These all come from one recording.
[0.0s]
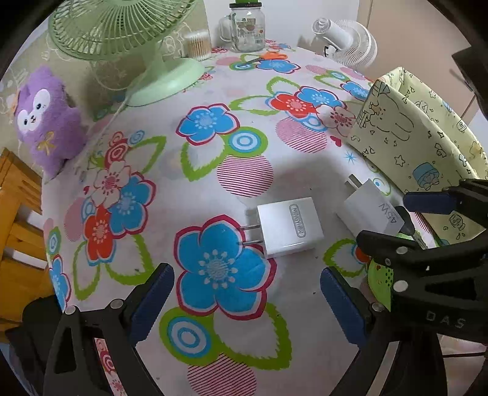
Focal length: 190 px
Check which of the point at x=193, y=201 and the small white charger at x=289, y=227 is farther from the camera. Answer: The point at x=193, y=201
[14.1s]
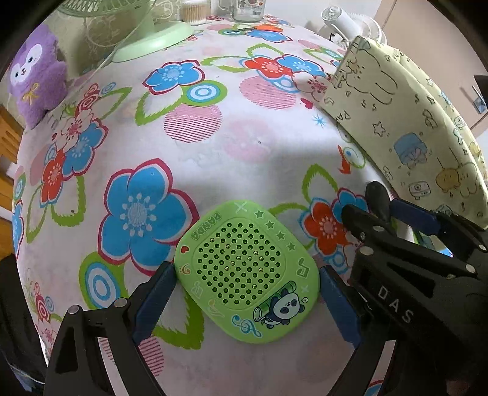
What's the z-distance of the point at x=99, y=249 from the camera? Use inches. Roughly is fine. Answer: 4 in
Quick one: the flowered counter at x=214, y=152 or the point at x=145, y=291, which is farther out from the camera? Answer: The flowered counter at x=214, y=152
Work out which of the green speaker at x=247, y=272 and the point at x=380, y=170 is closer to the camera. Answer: The green speaker at x=247, y=272
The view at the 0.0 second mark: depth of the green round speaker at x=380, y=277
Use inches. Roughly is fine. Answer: 5 in
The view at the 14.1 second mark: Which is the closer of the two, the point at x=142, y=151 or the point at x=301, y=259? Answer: The point at x=301, y=259
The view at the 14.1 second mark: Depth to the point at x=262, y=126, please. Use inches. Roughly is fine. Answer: 6 in
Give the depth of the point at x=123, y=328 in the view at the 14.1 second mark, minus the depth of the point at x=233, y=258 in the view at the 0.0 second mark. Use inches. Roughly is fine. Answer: -4 in
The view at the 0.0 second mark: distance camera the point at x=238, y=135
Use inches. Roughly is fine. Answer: 8 in
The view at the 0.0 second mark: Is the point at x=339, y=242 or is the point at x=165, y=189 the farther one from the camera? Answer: The point at x=165, y=189
